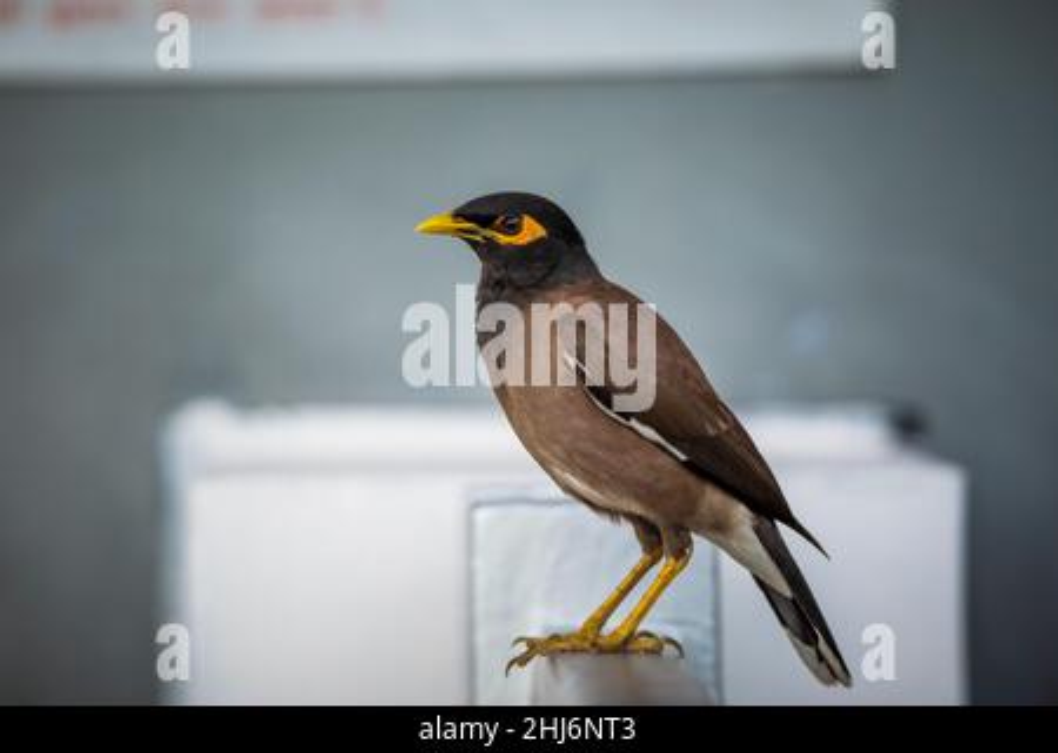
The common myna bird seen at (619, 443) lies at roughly 75.9 centimetres from the camera.
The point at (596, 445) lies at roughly 75.9 centimetres from the camera.
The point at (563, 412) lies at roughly 75.5 centimetres from the camera.
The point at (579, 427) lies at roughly 75.4 centimetres from the camera.
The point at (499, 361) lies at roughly 75.2 centimetres from the camera.
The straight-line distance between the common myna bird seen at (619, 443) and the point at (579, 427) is 1.7 centimetres.
